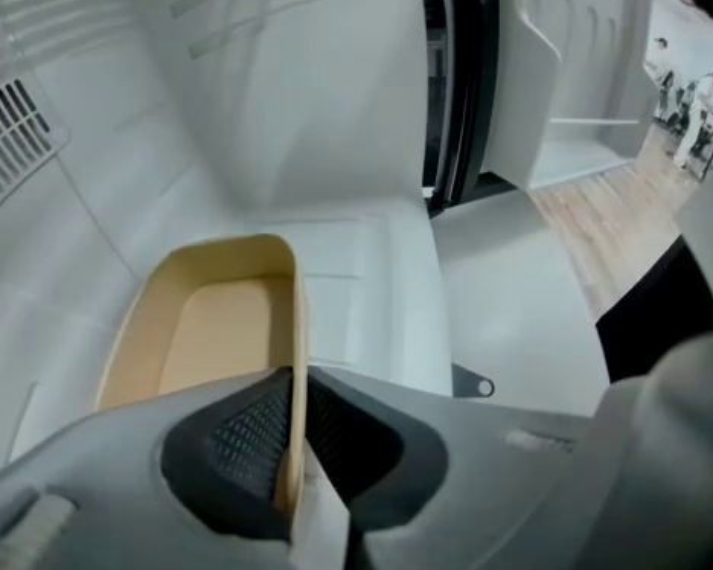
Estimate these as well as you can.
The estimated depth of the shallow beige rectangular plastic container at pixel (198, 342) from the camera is 0.133 meters.
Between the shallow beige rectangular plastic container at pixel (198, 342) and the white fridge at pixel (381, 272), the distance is 0.142 meters.
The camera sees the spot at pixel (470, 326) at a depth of 0.207 meters.
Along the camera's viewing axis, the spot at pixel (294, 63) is 0.126 meters out.
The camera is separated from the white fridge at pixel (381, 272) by 0.178 meters.
